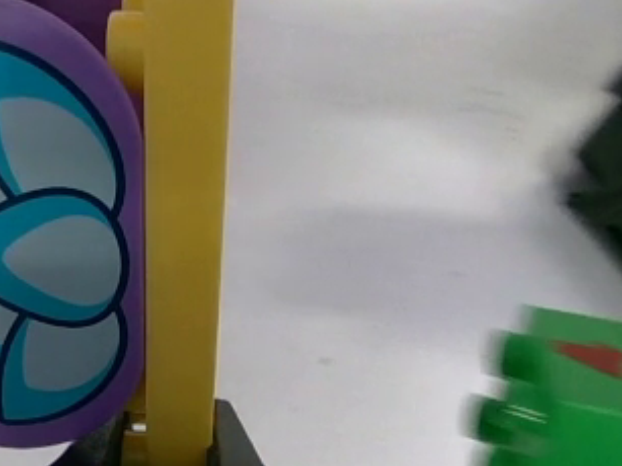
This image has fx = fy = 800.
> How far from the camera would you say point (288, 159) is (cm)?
28.2
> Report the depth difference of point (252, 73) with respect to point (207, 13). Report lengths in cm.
17.7
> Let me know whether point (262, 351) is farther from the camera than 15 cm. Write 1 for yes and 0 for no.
1
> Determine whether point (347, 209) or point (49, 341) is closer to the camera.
point (49, 341)
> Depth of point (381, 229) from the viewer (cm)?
30.8
